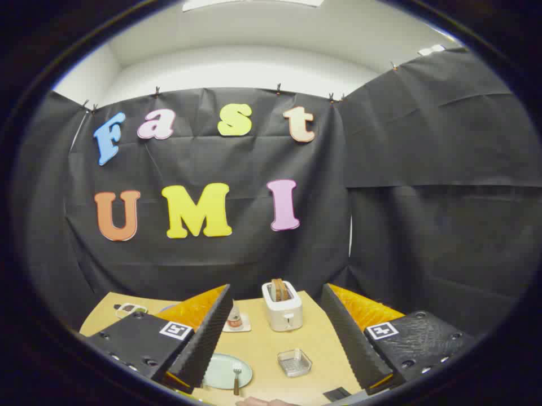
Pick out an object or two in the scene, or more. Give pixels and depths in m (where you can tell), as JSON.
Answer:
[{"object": "pale plate", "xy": [221, 373]}, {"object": "small jar", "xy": [235, 319], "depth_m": 0.508}, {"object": "glass dish", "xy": [294, 362]}, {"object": "toaster", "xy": [283, 305], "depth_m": 0.510}, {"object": "bench", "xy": [315, 339], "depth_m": 0.447}]

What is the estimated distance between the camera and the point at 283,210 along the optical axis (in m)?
0.948

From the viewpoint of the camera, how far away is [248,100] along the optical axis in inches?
38.47

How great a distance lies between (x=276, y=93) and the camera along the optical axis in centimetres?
102.2

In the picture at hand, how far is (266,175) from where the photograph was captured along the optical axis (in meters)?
0.959

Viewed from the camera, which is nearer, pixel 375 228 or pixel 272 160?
pixel 375 228

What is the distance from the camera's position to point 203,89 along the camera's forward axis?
3.023 ft

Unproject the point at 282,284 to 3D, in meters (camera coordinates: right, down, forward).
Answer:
(0.039, 0.345, 0.608)

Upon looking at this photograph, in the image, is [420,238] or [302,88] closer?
[420,238]

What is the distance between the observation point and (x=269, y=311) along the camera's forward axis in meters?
0.516

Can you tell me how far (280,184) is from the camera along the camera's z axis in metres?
0.957

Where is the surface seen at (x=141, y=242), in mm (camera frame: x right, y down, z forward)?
(-698, 233, 767)

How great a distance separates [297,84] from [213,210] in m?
1.148

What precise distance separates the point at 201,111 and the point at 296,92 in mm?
655

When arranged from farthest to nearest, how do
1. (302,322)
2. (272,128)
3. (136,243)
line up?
1. (272,128)
2. (136,243)
3. (302,322)

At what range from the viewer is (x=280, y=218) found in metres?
0.941

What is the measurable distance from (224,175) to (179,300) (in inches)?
33.01

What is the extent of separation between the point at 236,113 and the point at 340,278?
51.64 inches
